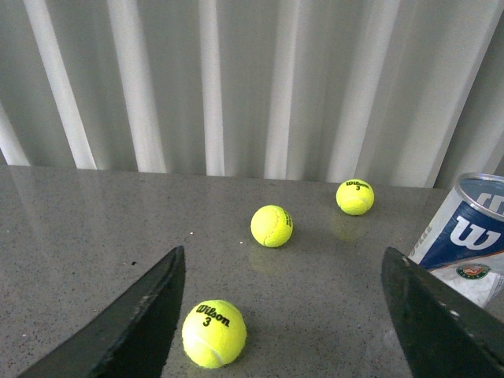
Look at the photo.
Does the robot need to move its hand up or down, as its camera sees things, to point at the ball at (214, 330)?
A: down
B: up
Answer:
A
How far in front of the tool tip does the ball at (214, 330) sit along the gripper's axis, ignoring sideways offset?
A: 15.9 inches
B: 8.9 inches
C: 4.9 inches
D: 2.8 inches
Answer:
C
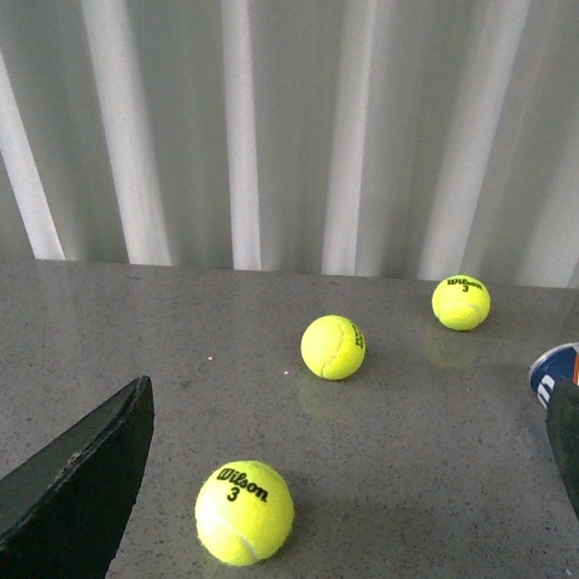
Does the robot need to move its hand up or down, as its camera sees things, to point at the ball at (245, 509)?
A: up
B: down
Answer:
B
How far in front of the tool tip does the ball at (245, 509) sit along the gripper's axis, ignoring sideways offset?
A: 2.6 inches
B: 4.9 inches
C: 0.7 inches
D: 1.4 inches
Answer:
B
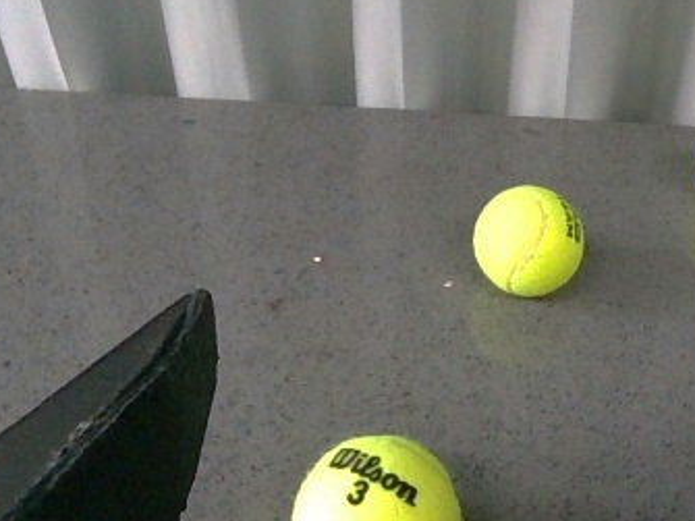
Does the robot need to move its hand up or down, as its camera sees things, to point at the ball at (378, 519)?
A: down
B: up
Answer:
A
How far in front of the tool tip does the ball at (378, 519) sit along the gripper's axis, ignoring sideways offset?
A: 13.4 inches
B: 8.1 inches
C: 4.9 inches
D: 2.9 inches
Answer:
C
